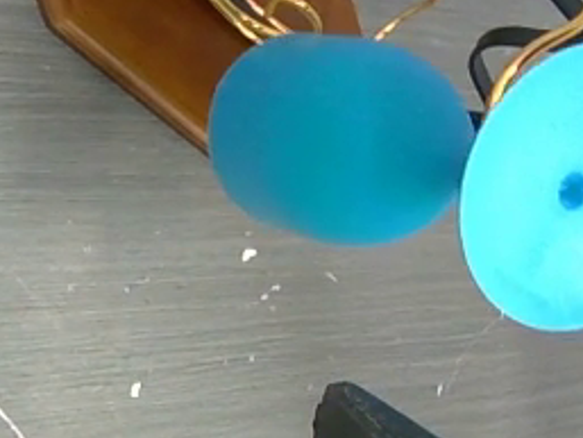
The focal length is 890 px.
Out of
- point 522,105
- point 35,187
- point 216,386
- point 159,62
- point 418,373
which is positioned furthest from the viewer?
point 418,373

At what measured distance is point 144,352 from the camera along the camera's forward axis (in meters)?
0.496

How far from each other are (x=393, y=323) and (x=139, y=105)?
0.754ft

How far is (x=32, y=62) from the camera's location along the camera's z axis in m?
0.459

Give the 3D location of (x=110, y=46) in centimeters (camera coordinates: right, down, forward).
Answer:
(-9.6, -9.1, 47.0)

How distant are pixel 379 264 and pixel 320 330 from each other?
6.2 centimetres

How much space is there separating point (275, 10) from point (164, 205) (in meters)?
0.130

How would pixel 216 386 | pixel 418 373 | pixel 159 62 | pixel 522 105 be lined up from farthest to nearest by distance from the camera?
pixel 418 373
pixel 216 386
pixel 159 62
pixel 522 105

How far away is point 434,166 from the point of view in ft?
1.014

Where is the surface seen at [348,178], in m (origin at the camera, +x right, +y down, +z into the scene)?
(0.018, -0.014, 0.317)

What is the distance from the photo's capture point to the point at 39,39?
0.461 m

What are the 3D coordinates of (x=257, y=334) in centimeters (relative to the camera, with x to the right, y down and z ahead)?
(-2.1, 7.0, 54.4)

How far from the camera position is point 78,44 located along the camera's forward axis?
0.465 meters

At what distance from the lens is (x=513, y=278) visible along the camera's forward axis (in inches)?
9.59

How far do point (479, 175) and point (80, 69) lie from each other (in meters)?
0.297

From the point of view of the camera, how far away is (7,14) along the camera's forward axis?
451 mm

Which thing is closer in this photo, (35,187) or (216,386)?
(35,187)

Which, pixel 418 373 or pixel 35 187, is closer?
pixel 35 187

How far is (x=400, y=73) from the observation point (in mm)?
323

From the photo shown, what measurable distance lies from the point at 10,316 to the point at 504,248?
29.2cm

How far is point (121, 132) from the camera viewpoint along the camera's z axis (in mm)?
489

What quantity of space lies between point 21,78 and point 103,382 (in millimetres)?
171

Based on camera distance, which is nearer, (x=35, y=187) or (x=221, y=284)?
(x=35, y=187)
